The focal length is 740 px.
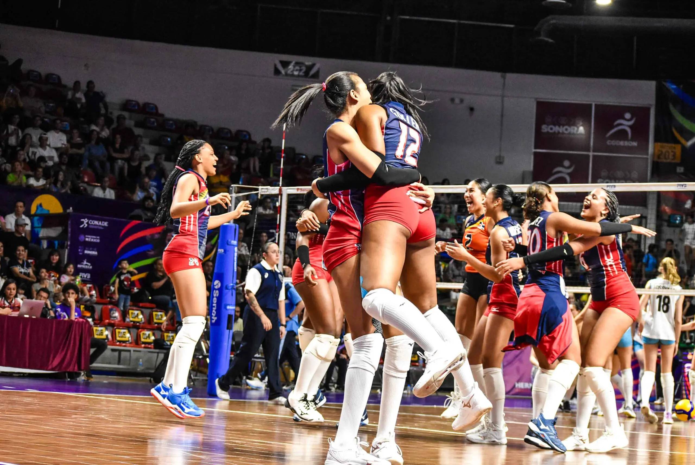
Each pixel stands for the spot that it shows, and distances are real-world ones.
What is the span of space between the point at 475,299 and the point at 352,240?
3460 mm

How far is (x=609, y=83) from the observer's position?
75.6ft

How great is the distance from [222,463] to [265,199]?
1405 cm

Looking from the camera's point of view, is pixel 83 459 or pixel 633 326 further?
pixel 633 326

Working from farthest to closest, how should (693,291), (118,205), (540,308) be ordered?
(118,205), (693,291), (540,308)

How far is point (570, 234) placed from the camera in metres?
7.43

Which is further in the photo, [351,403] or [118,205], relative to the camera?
[118,205]

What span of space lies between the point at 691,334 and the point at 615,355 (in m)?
5.01

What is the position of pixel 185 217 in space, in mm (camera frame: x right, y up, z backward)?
(-1353, 124, -6203)

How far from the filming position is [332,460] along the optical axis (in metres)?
3.59

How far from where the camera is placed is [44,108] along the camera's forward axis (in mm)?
17984

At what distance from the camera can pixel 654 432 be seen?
7.92m

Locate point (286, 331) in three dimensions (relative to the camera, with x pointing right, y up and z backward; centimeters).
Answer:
(-91, -148, -1110)

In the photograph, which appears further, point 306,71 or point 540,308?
point 306,71

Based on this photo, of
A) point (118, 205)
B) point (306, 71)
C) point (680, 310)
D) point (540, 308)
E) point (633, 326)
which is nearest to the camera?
point (540, 308)

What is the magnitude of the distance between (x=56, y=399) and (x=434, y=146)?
17.8m

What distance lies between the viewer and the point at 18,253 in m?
13.0

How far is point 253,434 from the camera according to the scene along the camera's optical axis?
5.16 m

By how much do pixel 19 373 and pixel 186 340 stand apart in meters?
6.13

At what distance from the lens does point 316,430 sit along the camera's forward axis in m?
5.81

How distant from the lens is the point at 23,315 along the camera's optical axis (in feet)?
36.7

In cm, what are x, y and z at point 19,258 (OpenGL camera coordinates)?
(-575, -45, -1303)

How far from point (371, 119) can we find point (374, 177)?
0.36 meters
